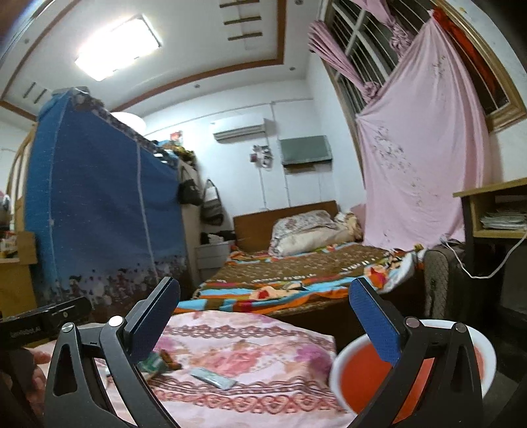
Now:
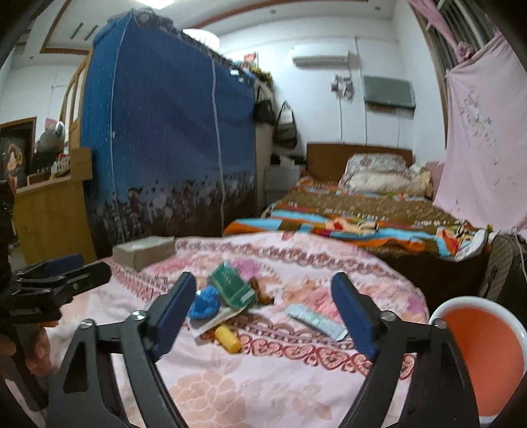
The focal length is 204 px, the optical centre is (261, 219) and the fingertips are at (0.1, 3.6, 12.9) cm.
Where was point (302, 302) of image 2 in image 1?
[203, 365]
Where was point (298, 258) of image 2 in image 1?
[204, 332]
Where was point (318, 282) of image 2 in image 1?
[219, 349]
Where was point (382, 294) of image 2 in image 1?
[271, 351]
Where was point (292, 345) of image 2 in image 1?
[191, 395]
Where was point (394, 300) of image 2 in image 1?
[282, 354]
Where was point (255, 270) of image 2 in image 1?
[170, 346]
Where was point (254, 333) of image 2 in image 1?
[166, 388]
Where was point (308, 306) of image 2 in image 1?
[208, 368]
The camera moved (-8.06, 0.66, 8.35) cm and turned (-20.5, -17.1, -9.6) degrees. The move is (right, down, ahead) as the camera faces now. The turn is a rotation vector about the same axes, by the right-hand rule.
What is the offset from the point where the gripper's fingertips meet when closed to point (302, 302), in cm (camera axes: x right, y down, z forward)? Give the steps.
Match in image 1: (203, 365)
Lens distortion: too large to triangulate
Depth: about 23.3 cm
Right of the camera: about 5.0 cm
Down from the camera: about 10.2 cm
From the fingertips = (right, down, depth) - fingertips = (5.0, 10.2, 23.3) - (0.1, 3.6, 12.9) = (4.9, 6.6, 10.4) cm
Between the fingers? no
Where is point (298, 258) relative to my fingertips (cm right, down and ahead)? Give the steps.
Match in image 1: (204, 332)
Lens distortion: too large to triangulate
Depth: about 32.4 cm
Right of the camera: about 6.1 cm
Down from the camera: about 6.3 cm
From the fingertips = (right, down, depth) - fingertips = (6.1, 6.3, 32.4) - (0.1, 3.6, 12.9) = (6.0, 2.7, 19.5) cm
Between the fingers? no
